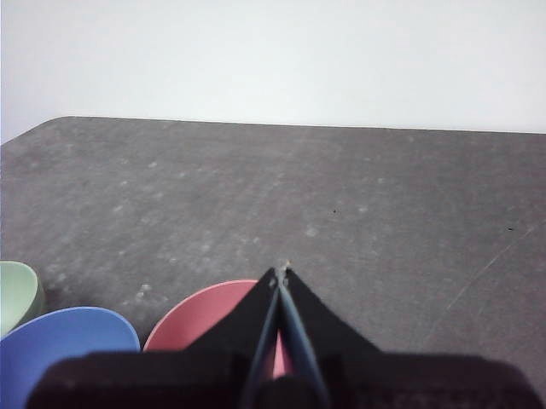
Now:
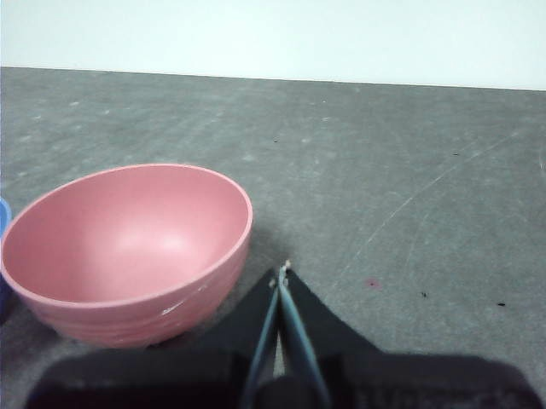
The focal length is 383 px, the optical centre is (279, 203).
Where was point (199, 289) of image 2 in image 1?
out of view
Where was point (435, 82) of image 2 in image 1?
[491, 127]
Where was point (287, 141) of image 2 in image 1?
[346, 210]
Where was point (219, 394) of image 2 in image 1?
on the gripper
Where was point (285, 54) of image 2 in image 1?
[339, 104]
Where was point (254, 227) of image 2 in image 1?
hidden
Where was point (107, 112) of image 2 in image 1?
[182, 175]
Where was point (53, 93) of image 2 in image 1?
[132, 151]
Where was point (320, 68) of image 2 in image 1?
[373, 115]
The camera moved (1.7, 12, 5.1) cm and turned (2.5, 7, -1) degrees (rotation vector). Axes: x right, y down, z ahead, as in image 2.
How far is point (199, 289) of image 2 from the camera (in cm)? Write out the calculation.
In image 1: out of view, so can't triangulate
Estimated depth ~ 20.4 cm
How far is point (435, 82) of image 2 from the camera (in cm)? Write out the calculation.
In image 1: (491, 127)
Lens distortion: small
Corrected for the turn = (491, 127) rotated by (-2.5, -7, 1) degrees = (433, 151)
Shift in y = 151 - 82 = 69 px
Pixels from centre = 151 - 203 = -52 px
Depth = (focal length * move down - pixels from centre * move ahead) / shift = (383 * 12 - (-52) * 5.1) / 69 = (4596 - (-265.2)) / 69 = 4861.2 / 69 = 70.5 cm
